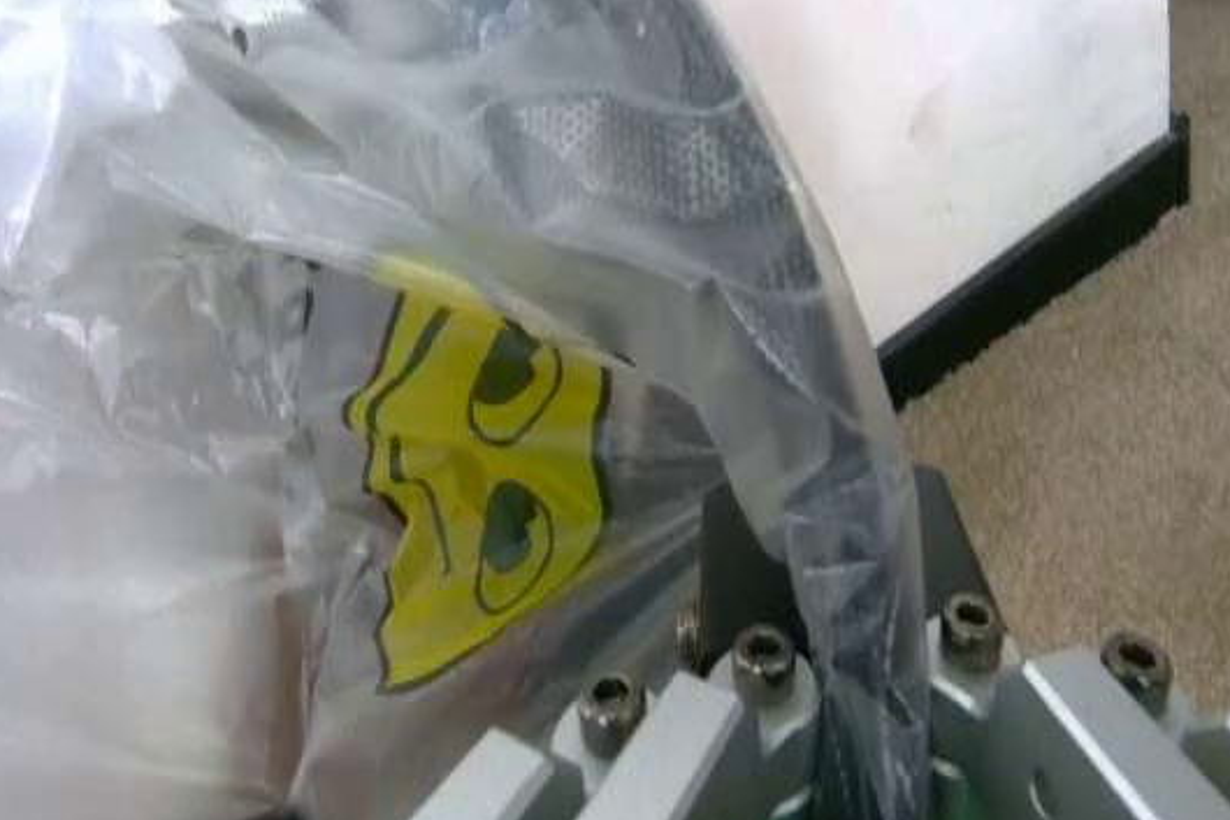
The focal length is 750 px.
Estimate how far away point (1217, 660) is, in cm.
39.7
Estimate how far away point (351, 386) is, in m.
0.154
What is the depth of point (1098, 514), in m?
0.465
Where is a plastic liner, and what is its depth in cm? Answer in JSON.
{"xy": [421, 407], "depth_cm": 14.9}
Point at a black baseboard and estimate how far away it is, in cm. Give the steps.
Position in the image: (1103, 221)
Edge pixels: (1024, 239), (1064, 290)
Size in the image = √((1064 − 1024)² + (290 − 239)²) = 65 px
Real size ≈ 4.7 cm
Depth = focal length × real size / size in the image = 750 × 4.7 / 65 = 54.2 cm
